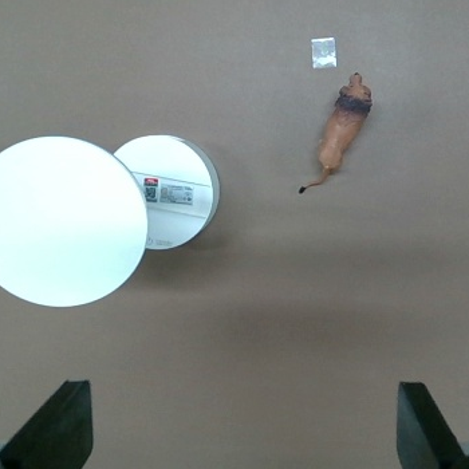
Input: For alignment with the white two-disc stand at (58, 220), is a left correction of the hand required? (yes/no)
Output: Yes
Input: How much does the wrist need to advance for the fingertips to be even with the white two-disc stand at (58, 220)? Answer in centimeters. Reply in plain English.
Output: The white two-disc stand at (58, 220) is 18.2 centimetres ahead.
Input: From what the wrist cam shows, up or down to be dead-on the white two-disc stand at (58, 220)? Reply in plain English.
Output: Shift up.
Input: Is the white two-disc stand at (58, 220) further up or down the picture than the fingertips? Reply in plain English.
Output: In the picture, the white two-disc stand at (58, 220) appears further up.
